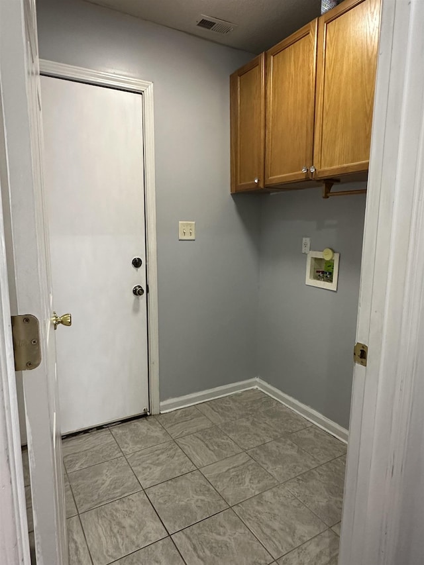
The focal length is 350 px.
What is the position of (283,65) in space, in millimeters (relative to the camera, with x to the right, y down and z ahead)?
(405, -1236, 1996)

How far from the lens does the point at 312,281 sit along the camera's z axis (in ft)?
7.59

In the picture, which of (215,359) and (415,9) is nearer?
(415,9)

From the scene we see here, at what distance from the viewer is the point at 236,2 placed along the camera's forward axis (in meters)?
1.87

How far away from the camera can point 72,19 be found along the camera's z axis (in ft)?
6.17

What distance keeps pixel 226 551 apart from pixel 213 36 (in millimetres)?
2786

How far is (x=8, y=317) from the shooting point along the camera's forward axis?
0.53 meters

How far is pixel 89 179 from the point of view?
2047 millimetres

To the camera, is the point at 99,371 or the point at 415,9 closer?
the point at 415,9

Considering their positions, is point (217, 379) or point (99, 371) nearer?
point (99, 371)

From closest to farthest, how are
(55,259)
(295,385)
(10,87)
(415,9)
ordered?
(10,87) → (415,9) → (55,259) → (295,385)

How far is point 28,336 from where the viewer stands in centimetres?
60

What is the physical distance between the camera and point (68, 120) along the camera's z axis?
1.95 m

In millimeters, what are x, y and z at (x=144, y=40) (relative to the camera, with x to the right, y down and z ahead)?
(-399, -1436, 2084)

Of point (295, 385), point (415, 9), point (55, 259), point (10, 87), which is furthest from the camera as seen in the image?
point (295, 385)

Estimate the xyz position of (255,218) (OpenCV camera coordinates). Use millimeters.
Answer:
(332, -486, 2682)

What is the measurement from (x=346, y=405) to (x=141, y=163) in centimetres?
196

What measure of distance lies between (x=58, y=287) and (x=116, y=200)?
62 cm

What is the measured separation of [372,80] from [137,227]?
1.47 meters

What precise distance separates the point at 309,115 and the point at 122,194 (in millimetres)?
1160

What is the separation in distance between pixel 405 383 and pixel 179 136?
6.46ft

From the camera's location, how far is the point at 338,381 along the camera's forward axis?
7.23ft

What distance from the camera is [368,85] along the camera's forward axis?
156 cm
